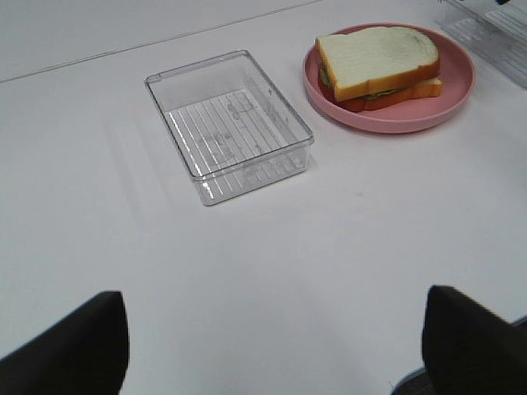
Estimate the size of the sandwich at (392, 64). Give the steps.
Real span ≈ 14.2 cm
Edge pixels: (318, 78), (439, 56)
Span in the image = √((439 - 318)² + (78 - 56)²) = 123 px
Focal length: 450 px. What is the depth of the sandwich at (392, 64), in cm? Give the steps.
Depth = focal length × real span / span in the image = 450 × 14.2 / 123 = 52.0 cm
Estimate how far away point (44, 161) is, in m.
0.525
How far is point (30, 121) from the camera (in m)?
0.573
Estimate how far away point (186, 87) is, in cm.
56.9
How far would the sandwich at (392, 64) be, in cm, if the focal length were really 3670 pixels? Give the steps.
Depth = focal length × real span / span in the image = 3670 × 14.2 / 123 = 423.7 cm
